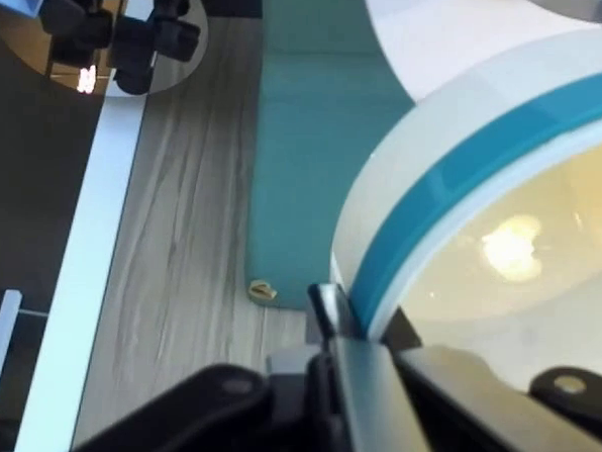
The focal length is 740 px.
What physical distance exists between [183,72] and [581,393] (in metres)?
1.596

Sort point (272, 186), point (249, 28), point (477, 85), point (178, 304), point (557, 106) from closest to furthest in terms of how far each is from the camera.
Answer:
1. point (557, 106)
2. point (477, 85)
3. point (272, 186)
4. point (178, 304)
5. point (249, 28)

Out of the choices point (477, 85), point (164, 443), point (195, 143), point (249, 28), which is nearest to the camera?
point (164, 443)

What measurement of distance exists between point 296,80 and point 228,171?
13.20 inches

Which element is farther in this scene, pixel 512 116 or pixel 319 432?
pixel 512 116

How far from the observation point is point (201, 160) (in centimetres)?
176.5

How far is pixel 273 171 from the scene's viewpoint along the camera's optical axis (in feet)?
4.571

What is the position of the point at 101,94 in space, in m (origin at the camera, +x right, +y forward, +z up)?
(-0.465, 1.689, 0.307)

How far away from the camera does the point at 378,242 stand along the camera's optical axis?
0.146 meters

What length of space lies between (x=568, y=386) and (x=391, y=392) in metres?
0.032

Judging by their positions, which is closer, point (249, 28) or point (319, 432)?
point (319, 432)

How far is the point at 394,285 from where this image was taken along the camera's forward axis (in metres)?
0.137

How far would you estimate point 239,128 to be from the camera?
1.811 meters

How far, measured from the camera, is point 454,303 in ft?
0.646

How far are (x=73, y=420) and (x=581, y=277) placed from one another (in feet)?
4.414

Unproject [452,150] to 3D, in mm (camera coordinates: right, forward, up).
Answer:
(28, 143, 14)

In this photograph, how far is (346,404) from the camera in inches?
4.28

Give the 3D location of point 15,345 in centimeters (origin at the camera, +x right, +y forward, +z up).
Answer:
(-158.6, 397.2, -66.5)

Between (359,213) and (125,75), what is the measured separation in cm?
153.4

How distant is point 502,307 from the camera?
8.01 inches

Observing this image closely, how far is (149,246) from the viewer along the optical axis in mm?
1629

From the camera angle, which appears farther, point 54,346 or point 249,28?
point 249,28

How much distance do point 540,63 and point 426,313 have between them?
0.070 meters
